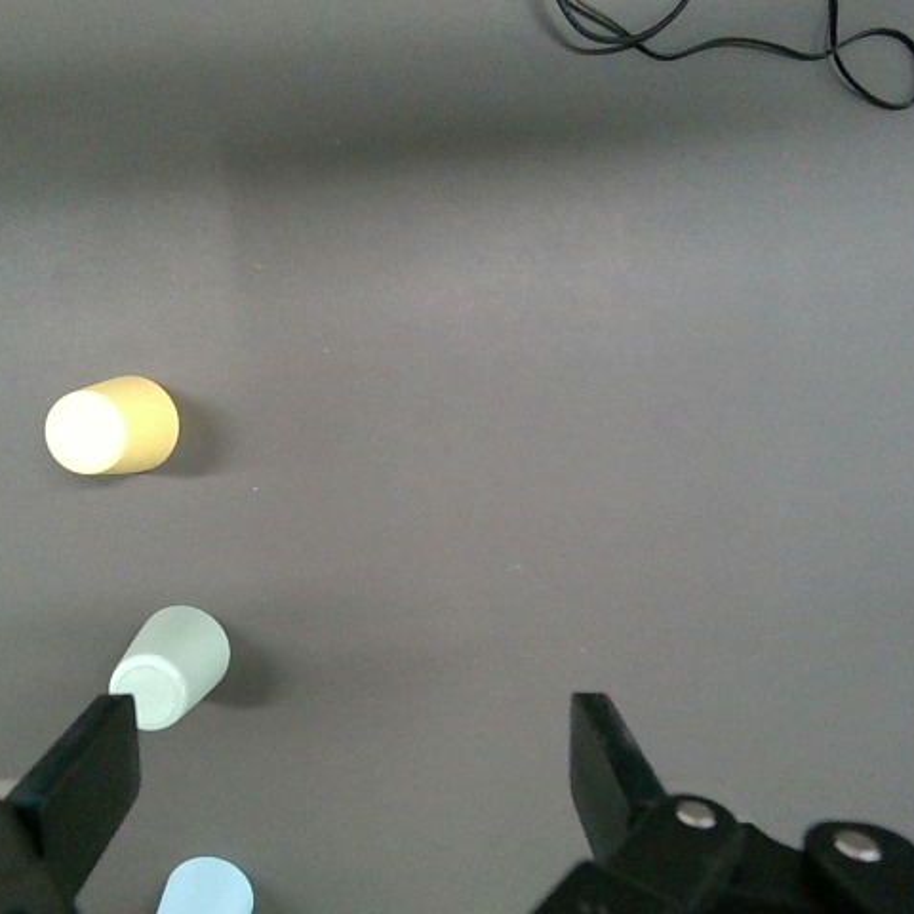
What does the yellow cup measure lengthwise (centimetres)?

About 10.4 centimetres

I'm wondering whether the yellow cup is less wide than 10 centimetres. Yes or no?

Yes

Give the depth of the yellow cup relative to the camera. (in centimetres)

About 49.6 centimetres

